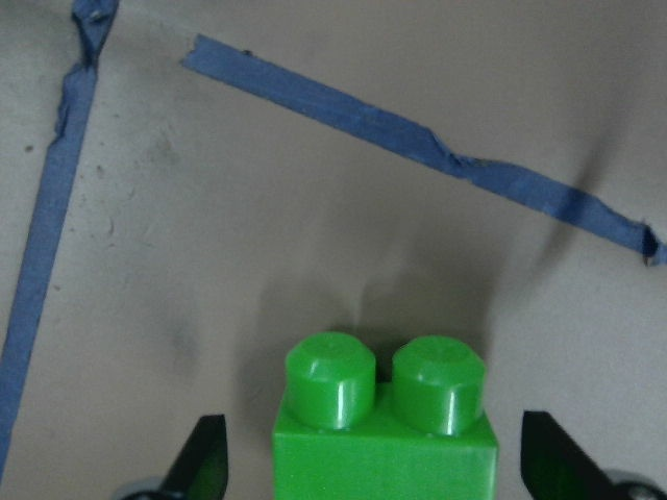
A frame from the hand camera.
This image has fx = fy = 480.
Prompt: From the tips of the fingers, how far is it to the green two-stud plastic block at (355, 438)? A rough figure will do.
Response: The fingertips are 3 cm from the green two-stud plastic block at (355, 438).

